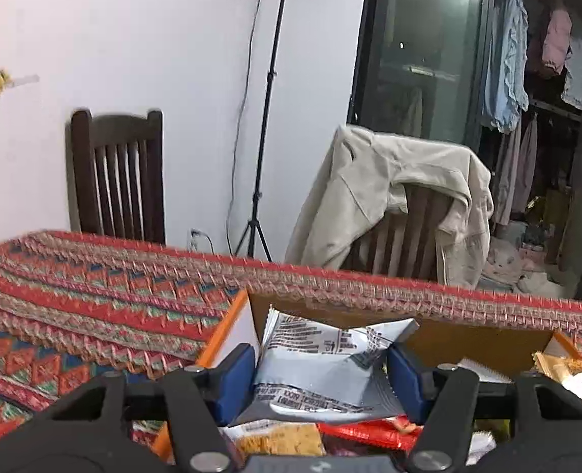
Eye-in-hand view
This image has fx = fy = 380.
I'd like the distance from the camera to the surface at (240,248).
A: 361.7 cm
B: 185.9 cm
C: 95.5 cm
B
Compare the depth of the surface at (258,36) and the surface at (279,383); which is closer to the camera?
A: the surface at (279,383)
B: the surface at (258,36)
A
How much distance separates the camera from the surface at (128,29)?
A: 35.3 cm
B: 79.9 cm
C: 53.1 cm
B
The surface at (178,14) farther than the surface at (44,23) by?
A: 23.6 cm
B: 50.8 cm
C: 5.1 cm
D: 11.0 cm
B
the depth at the surface at (562,102)?
A: 249.8 cm
B: 120.6 cm
A
